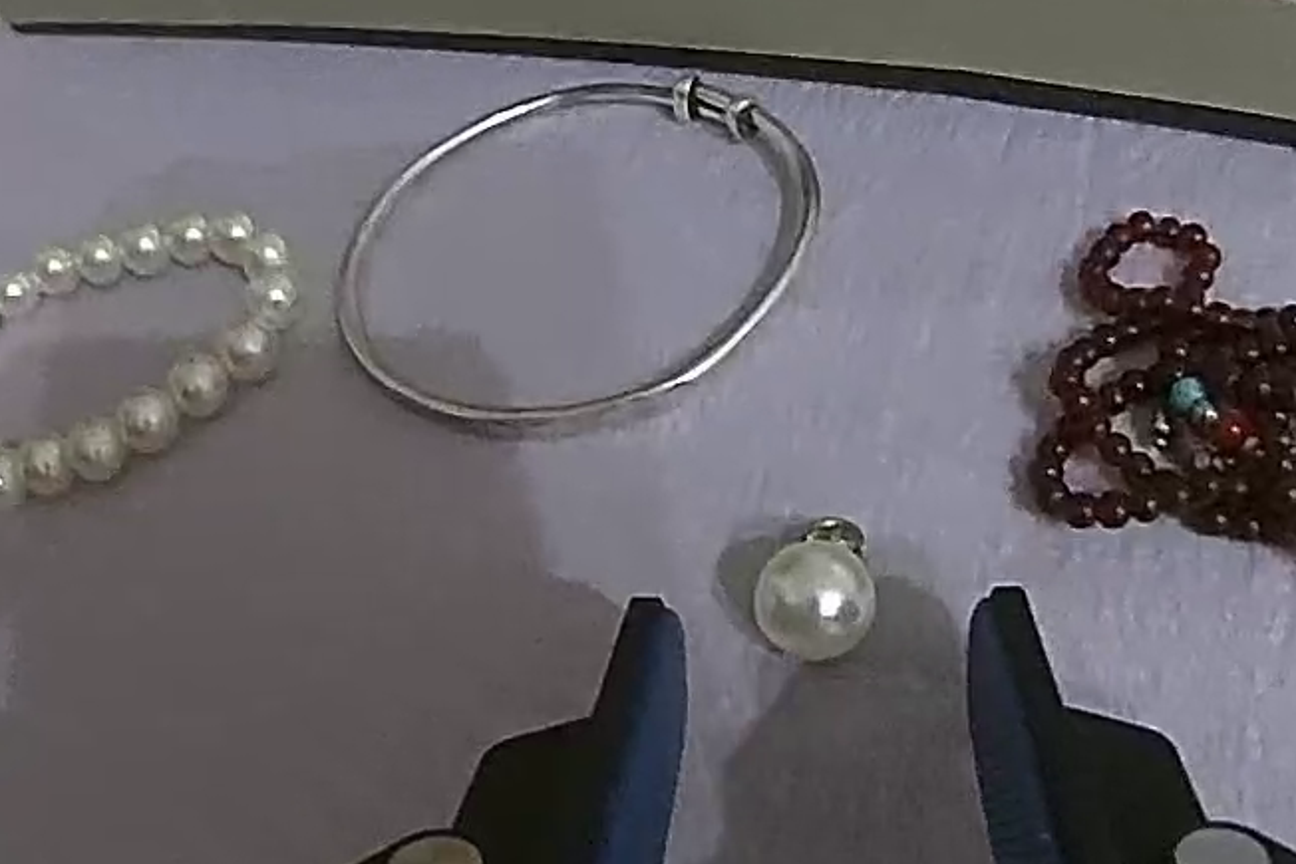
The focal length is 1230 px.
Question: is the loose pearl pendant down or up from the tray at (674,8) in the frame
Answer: Down

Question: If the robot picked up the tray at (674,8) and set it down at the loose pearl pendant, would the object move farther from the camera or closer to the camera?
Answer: Closer

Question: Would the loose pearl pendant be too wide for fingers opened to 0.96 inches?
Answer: No

